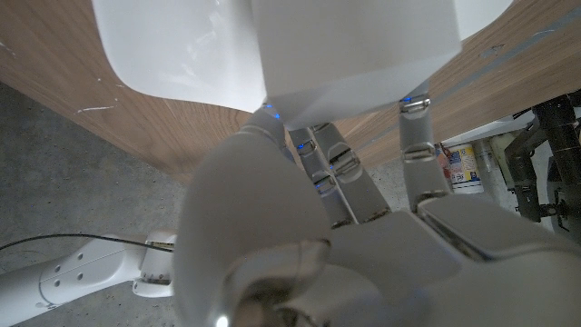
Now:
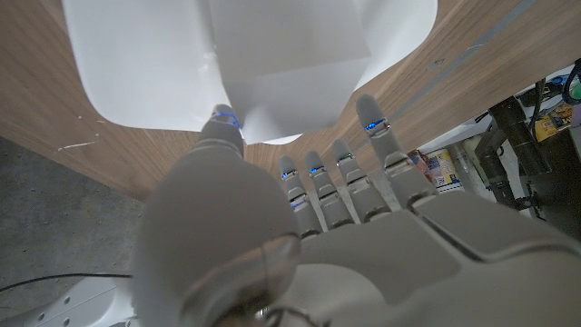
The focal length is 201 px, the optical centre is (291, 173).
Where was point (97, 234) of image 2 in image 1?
[114, 194]
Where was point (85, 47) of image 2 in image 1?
[105, 0]
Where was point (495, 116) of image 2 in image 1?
[539, 115]
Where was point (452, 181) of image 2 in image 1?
[472, 178]
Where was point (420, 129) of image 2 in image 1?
[452, 122]
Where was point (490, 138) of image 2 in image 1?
[527, 138]
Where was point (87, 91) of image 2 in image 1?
[107, 52]
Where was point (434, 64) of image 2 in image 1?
[490, 50]
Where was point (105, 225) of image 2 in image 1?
[122, 187]
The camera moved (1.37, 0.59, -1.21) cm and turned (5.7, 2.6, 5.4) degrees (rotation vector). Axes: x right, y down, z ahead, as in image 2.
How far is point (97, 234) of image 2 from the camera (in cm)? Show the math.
Same point in image 1: (114, 194)
Lens distortion: small
With the camera's turn undone = (114, 194) rotated by (-5.7, -2.6, -5.4) degrees = (97, 234)
Disparity in x = 97 - 97 = 0 px, too small to triangulate
Depth ~ 62.6 cm
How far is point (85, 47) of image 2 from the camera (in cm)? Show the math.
Same point in image 1: (105, 0)
Lens distortion: small, but non-square pixels can throw off triangulation
Depth ~ 11.1 cm
